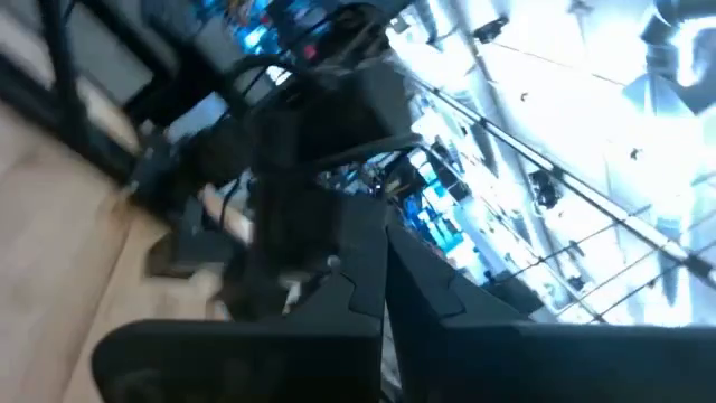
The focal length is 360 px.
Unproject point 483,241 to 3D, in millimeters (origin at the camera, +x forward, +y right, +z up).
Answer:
(4898, 1733, -507)

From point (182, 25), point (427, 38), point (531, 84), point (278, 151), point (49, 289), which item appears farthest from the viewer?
point (427, 38)

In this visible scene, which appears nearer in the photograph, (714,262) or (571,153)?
(714,262)

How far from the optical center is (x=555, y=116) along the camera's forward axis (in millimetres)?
3873

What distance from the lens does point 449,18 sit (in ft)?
14.270

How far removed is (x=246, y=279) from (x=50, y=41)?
0.383m

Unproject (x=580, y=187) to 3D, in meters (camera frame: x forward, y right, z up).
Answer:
(3.800, 2.364, 0.169)

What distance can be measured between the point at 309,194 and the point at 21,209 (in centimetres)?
31.7

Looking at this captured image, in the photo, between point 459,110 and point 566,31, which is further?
point 459,110

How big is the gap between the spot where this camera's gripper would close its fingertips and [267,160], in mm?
177

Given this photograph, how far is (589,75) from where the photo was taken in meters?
3.142

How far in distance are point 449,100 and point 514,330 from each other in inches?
201.42

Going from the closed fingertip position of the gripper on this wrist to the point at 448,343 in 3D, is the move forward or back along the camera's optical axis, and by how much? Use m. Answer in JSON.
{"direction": "back", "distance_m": 0.054}

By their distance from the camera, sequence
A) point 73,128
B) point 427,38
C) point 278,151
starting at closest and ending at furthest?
point 278,151, point 73,128, point 427,38

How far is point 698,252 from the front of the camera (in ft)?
8.759

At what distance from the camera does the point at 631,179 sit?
3.386 metres

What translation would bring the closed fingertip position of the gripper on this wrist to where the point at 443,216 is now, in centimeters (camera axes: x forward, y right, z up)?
(491.3, 120.7, -16.1)

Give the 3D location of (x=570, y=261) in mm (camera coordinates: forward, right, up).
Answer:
(4475, 2659, -715)

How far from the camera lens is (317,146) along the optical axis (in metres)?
0.259

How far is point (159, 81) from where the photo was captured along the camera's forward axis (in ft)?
2.613

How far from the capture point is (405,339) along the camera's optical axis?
8.2 cm

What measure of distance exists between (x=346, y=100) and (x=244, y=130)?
0.314 m

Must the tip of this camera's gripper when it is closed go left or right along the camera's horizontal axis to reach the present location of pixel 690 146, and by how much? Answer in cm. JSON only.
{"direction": "right", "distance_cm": 234.3}

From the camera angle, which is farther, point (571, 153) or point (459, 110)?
point (459, 110)

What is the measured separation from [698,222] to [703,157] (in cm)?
52.0

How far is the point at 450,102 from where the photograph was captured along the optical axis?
4825 mm

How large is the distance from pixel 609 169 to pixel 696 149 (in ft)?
3.700
